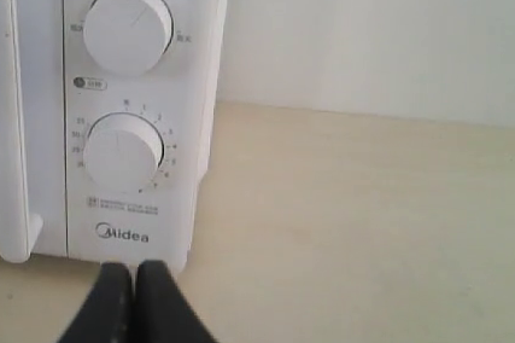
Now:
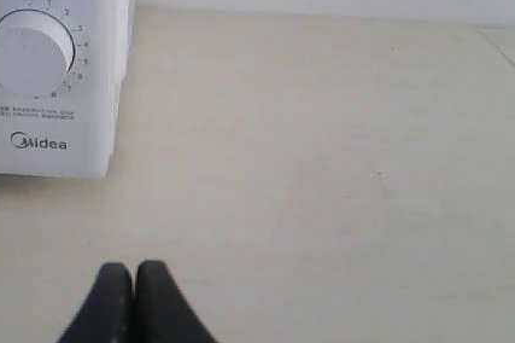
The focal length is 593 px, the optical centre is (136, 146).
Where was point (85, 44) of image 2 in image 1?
[173, 145]
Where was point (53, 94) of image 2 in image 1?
[140, 190]
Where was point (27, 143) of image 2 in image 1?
[110, 233]
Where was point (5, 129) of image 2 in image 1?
[91, 219]
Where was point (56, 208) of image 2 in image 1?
hidden
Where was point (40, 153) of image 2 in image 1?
[122, 244]
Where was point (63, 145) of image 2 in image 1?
[145, 238]
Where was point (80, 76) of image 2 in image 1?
[166, 175]
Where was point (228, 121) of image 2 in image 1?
[306, 221]
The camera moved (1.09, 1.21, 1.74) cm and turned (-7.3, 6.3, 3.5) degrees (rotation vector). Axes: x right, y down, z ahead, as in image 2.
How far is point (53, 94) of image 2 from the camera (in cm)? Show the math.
In image 1: (140, 190)
Lens distortion: small
With the camera's turn undone = (140, 190) rotated by (7.3, -6.3, -3.5) degrees = (75, 116)
Disparity in x = 75 - 53 = 22 px
Pixels from centre = 75 - 136 = -61 px
Depth = (focal length * move right - pixels from centre * move ahead) / disparity = (593 * 1.09 - (-61) * 1.74) / 22 = (646.37 - (-106.14)) / 22 = 752.51 / 22 = 34.2 cm
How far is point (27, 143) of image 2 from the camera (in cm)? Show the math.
In image 1: (110, 233)
Lens distortion: small
With the camera's turn undone = (110, 233) rotated by (7.3, -6.3, -3.5) degrees = (48, 161)
Disparity in x = 48 - 27 = 21 px
Pixels from centre = 48 - 136 = -88 px
Depth = (focal length * move right - pixels from centre * move ahead) / disparity = (593 * 1.09 - (-88) * 1.74) / 21 = (646.37 - (-153.12)) / 21 = 799.49 / 21 = 38.1 cm
